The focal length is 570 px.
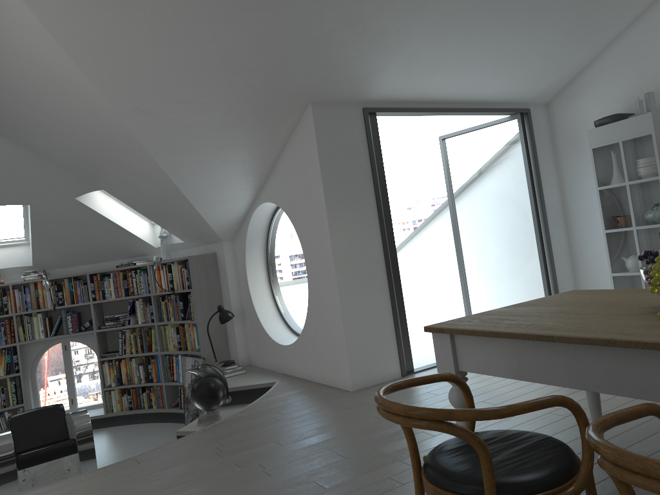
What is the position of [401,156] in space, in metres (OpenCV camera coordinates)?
(2.62, -2.67, 20.81)

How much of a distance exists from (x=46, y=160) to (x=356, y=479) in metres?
4.92

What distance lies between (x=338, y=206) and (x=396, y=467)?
2.37 meters

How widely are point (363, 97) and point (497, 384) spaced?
2633mm

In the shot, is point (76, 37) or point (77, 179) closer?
point (76, 37)

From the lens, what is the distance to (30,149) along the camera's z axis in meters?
5.94

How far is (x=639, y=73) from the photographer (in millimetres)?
5444

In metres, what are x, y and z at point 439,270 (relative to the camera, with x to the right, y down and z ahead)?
(1.62, 0.59, 8.40)

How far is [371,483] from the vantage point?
9.40 feet

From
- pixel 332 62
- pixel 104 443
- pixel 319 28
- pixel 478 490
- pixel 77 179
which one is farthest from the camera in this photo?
pixel 104 443

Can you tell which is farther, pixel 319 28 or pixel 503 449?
pixel 319 28

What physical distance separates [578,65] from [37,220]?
6.41 meters

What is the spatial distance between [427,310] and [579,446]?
5806 mm

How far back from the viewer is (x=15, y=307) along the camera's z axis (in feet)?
24.1

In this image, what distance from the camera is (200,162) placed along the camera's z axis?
5.08 metres

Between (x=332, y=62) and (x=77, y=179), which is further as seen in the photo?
(x=77, y=179)

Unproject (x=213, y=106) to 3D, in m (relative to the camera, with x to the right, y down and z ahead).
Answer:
(-0.91, -0.97, 4.46)

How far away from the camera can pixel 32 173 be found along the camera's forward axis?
20.8 ft

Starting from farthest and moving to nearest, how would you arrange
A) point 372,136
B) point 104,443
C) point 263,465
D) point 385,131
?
point 385,131, point 104,443, point 372,136, point 263,465

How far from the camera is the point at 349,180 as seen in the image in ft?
16.2

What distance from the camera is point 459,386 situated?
2.04m

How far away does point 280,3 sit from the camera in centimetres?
376

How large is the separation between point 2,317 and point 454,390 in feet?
23.1
